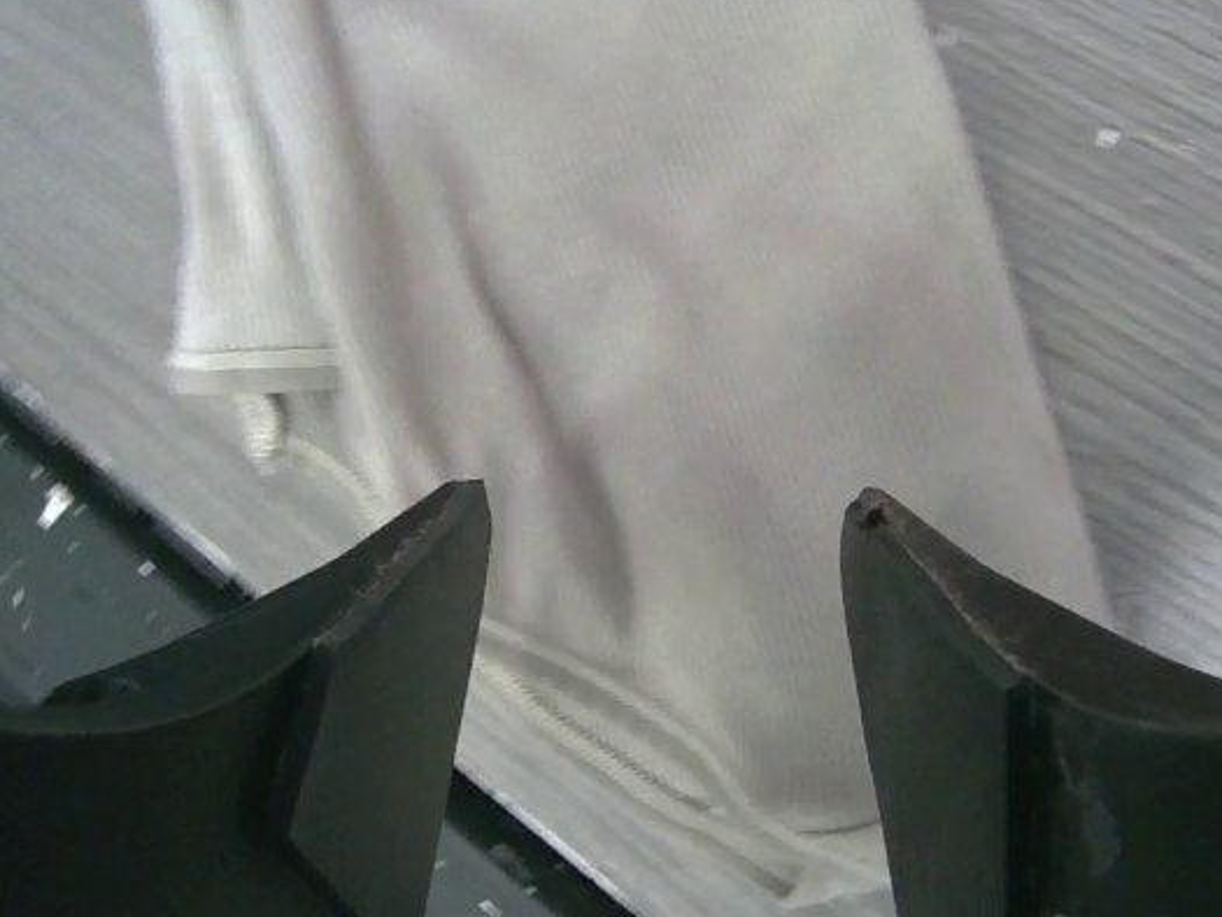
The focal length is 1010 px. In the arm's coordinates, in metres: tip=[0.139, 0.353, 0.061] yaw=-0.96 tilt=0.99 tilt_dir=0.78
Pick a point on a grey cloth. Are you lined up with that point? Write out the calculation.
Grey cloth: pixel (583, 192)
Spot straight below the gripper: (723, 504)
Offset right in the image ≈ -0.028 m
Offset up in the image ≈ 0.063 m
Image right, in the arm's axes = (cos(yaw), sin(yaw)) = (cos(-0.96), sin(-0.96)) = (0.574, -0.819)
Image up, in the arm's axes = (-sin(yaw), cos(yaw)) = (0.819, 0.574)
Move = offset right × image right + offset up × image up = -0.028 × (0.574, -0.819) + 0.063 × (0.819, 0.574) = (0.036, 0.059) m
New position = tip + move = (0.139, 0.353) + (0.036, 0.059) = (0.175, 0.412) m
Length of the move = √(0.036² + 0.059²) = 0.069 m
Lined up (within 0.02 m)? 0.069 ≥ 0.02, so no
